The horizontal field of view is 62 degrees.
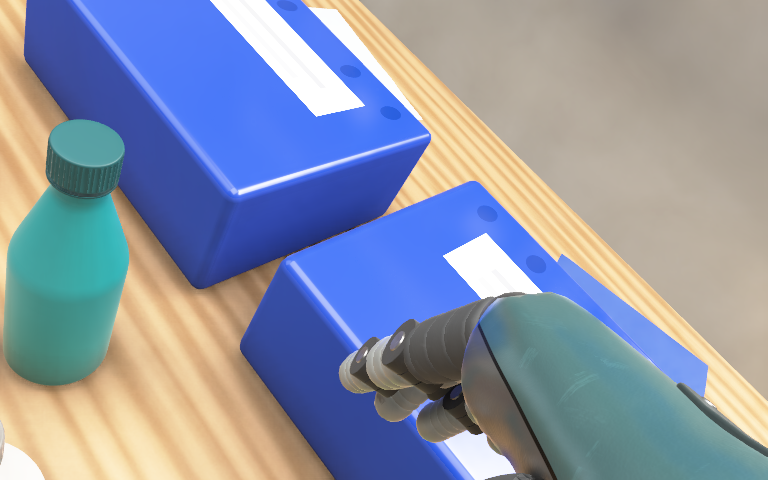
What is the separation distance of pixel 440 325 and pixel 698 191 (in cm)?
166.3

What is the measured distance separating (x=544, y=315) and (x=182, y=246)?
15.21 inches

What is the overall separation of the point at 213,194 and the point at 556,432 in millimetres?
356

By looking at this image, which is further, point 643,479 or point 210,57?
point 210,57

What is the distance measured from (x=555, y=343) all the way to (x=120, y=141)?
0.821 ft

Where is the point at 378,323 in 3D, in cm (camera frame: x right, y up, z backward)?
(-0.3, -5.1, -39.0)

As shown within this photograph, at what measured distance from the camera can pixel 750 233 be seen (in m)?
1.569

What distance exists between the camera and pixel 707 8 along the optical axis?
4.875 ft

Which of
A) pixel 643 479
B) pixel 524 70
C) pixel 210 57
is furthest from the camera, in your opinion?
pixel 524 70

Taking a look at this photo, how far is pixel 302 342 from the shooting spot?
1.322ft

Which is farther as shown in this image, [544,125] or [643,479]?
[544,125]

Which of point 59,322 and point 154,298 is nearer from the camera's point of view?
point 59,322

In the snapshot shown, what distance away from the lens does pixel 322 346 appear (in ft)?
1.280

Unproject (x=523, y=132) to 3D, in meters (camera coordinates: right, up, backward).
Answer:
(0.415, 0.320, -1.896)

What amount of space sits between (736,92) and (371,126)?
1310 millimetres

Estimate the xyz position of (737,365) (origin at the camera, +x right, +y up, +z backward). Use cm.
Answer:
(93.5, -33.2, -168.6)

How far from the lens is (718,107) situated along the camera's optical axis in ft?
5.029

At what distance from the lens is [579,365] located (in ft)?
0.351

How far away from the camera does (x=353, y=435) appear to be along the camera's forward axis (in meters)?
0.397

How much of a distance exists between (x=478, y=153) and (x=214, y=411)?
0.479 m

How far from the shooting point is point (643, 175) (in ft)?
5.577

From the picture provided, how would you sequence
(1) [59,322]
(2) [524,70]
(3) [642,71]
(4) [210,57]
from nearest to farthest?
1. (1) [59,322]
2. (4) [210,57]
3. (3) [642,71]
4. (2) [524,70]

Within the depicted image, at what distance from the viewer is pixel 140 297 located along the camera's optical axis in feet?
1.503
